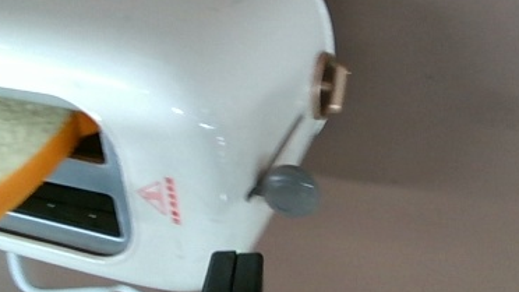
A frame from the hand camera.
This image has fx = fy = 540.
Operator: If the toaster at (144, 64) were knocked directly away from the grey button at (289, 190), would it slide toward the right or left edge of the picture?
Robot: Left
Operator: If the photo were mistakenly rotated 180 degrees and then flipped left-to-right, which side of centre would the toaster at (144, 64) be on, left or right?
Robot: Left
